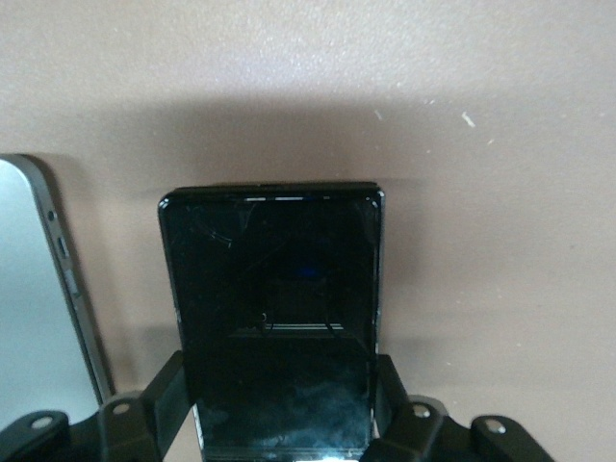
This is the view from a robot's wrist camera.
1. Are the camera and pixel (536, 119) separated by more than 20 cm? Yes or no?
no
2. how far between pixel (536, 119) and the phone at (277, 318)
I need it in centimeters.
11
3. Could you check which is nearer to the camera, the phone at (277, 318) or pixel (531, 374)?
phone at (277, 318)
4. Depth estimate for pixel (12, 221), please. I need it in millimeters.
136
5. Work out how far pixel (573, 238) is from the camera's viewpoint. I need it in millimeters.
133
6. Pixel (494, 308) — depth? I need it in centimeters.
14
